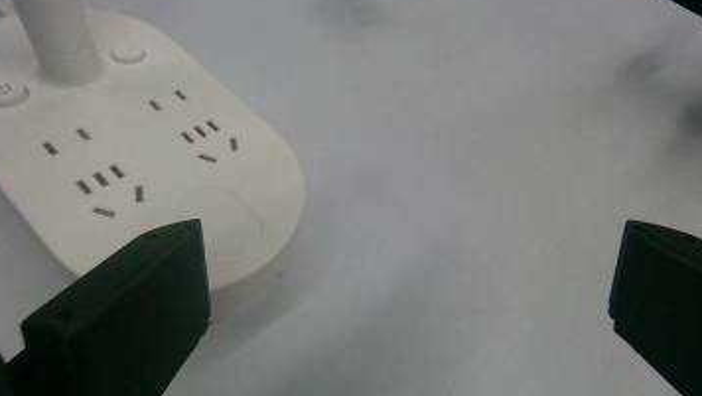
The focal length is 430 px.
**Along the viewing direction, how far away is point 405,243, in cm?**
It's 21.8 cm away.

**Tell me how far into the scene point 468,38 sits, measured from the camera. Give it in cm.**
That's 34.6 cm.

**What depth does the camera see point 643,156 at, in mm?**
303 mm, roughly.

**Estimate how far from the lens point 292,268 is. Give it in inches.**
7.8 in from the camera.

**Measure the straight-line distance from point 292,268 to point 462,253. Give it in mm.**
It's about 88 mm.

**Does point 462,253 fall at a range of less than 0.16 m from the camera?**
No

